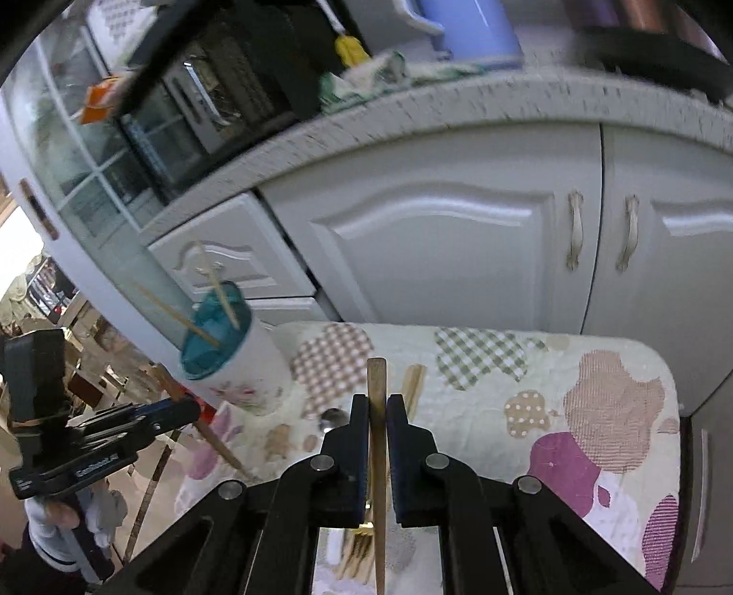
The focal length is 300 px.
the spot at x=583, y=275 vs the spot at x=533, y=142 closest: the spot at x=533, y=142
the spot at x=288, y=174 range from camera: 36.3 centimeters
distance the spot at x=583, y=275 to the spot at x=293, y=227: 42.0 centimeters
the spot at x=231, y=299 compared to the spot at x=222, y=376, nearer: the spot at x=222, y=376
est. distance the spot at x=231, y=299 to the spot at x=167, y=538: 34.4 centimeters
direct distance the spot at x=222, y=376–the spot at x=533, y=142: 40.2 centimeters
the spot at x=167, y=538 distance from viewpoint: 3.8 centimeters
